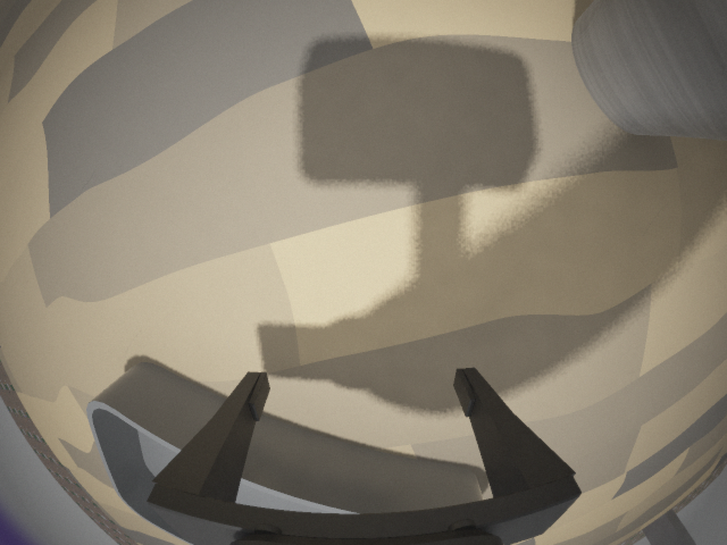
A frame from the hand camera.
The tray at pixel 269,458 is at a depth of 9.6 cm.
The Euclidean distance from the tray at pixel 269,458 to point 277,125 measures 12.0 cm.
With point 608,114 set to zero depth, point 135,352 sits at 3.7 cm.
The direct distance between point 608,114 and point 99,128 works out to 21.4 cm.
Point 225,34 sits 7.9 cm from the camera.
